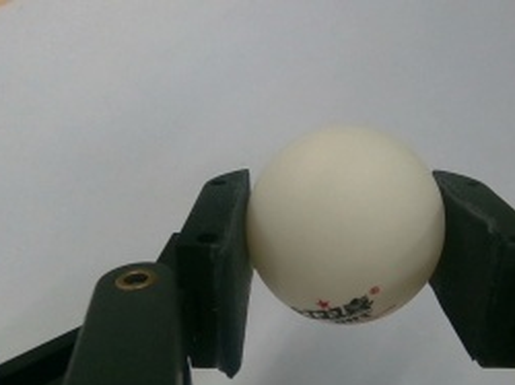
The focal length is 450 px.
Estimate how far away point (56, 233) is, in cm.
16.6
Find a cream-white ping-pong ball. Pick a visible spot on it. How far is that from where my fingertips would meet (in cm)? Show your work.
Where the fingertips would meet: at (330, 227), depth ≈ 10.8 cm
Cream-white ping-pong ball: at (345, 211), depth ≈ 8.0 cm
Ahead = object depth − fingertip depth = 8.0 − 10.8 = -2.8 cm
Right of the fingertips ≈ 0.1 cm
Down from the fingertips ≈ -0.2 cm
Distance = √(ahead² + right² + down²) = √((-2.8)² + 0.1² + (-0.2)²) = 2.8 cm
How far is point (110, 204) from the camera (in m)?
0.175
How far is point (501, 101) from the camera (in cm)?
23.4
